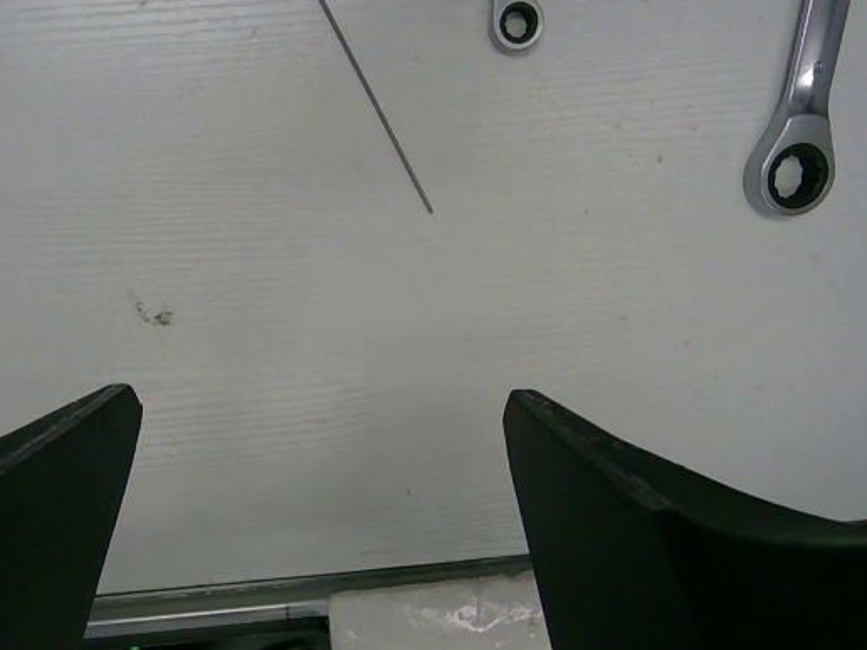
Wiping the photo from its left edge toward its right edge, which gets reached sooner, the small wrench at (x=516, y=12) or the spanner at (x=797, y=131)? The small wrench
If only the left half of the picture were blacked out, would the spanner at (x=797, y=131) be mostly blacked out too? No
